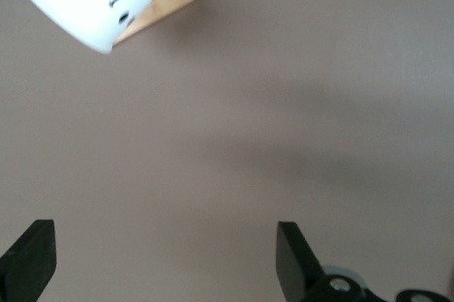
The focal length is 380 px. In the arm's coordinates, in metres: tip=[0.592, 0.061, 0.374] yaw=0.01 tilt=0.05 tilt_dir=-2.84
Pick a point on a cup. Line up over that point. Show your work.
Cup: pixel (93, 8)
Where the gripper would land: (196, 115)
Offset right in the image ≈ -0.057 m
Offset up in the image ≈ 0.115 m
Image right, in the arm's axes = (cos(yaw), sin(yaw)) = (cos(0.01), sin(0.01)) = (1.000, 0.010)
Image up, in the arm's axes = (-sin(yaw), cos(yaw)) = (-0.010, 1.000)
Move = offset right * image right + offset up * image up = -0.057 * (1.000, 0.010) + 0.115 * (-0.010, 1.000) = (-0.058, 0.114) m
Target = tip + move = (0.592, 0.061) + (-0.058, 0.114) = (0.534, 0.175) m
Length of the move = sqrt((-0.058)^2 + 0.114^2) = 0.128 m
Lined up already (within 0.02 m)? 0.128 >= 0.02, so no
